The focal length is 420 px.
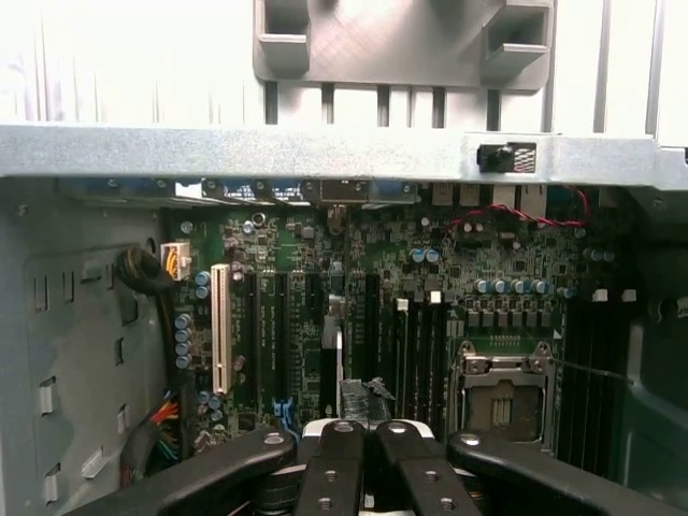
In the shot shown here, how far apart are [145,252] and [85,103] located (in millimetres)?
128

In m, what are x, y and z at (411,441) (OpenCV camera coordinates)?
(0.017, 0.043, 0.102)

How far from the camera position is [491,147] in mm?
137

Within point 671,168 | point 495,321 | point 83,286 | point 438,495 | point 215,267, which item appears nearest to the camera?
point 438,495

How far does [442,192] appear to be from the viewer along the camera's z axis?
27.3 cm

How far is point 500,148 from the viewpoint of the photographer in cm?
13.4

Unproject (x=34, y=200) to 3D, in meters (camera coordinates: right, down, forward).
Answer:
(-0.120, -0.024, 0.162)

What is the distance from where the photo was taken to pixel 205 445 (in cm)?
29.7

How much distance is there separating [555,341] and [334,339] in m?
0.17

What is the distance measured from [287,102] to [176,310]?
163 mm

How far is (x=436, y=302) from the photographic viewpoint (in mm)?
276

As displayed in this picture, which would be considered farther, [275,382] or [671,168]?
[275,382]

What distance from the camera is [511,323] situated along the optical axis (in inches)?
11.60

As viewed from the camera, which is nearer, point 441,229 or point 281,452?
point 281,452

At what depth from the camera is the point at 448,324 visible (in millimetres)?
296

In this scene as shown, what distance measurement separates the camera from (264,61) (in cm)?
29.0

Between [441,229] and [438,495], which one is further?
[441,229]

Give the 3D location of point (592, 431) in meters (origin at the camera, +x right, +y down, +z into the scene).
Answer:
(0.183, 0.124, 0.307)

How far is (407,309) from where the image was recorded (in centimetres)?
28.5

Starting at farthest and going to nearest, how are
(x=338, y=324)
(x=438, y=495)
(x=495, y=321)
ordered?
(x=495, y=321)
(x=338, y=324)
(x=438, y=495)

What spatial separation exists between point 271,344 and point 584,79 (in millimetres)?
298

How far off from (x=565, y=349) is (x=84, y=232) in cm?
30.9

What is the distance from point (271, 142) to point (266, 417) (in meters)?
0.22
